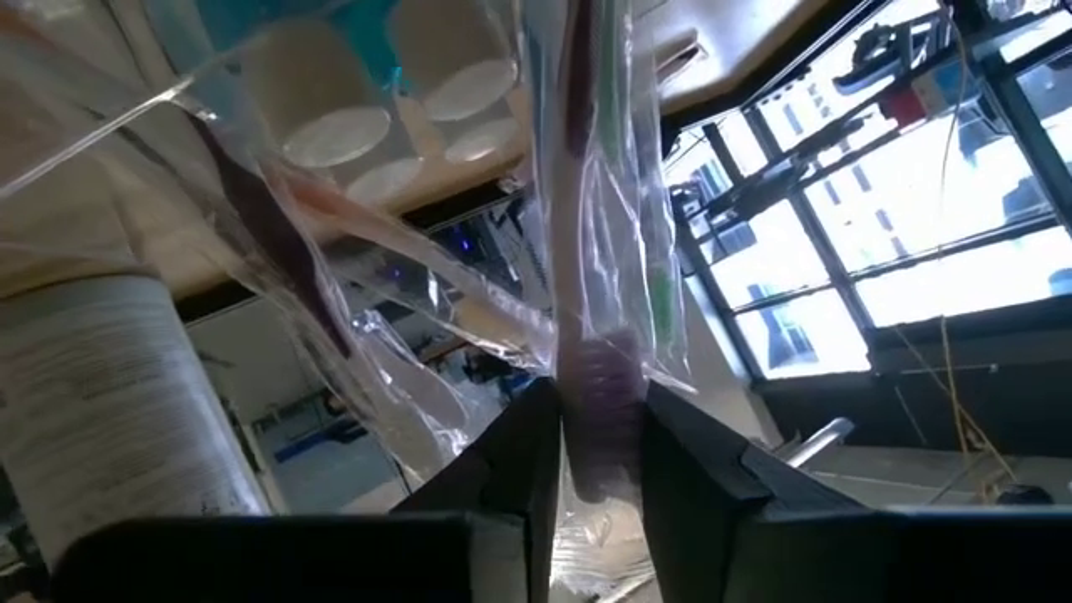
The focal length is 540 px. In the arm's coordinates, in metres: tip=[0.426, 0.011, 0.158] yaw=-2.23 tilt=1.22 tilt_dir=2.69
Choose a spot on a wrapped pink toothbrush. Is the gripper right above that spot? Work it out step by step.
Wrapped pink toothbrush: at (597, 362)
Going straight down, the gripper lands at: (441, 109)
Offset right in the picture ≈ 0.002 m
Offset up in the picture ≈ 0.018 m (measured in the arm's xy plane; from this camera angle, the point appears below the landing spot)
Picture right, in the arm's axes = (cos(yaw), sin(yaw)) = (cos(-2.23), sin(-2.23)) = (-0.612, -0.790)
Picture up, in the arm's axes = (-sin(yaw), cos(yaw)) = (0.790, -0.612)
Move = offset right × picture right + offset up × picture up = 0.002 × (-0.612, -0.790) + 0.018 × (0.790, -0.612) = (0.013, -0.013) m
New position = tip + move = (0.426, 0.011) + (0.013, -0.013) = (0.439, -0.002) m
Length of the move = √(0.013² + (-0.013)²) = 0.018 m
Lined up (within 0.02 m)? 0.018 < 0.02, so yes
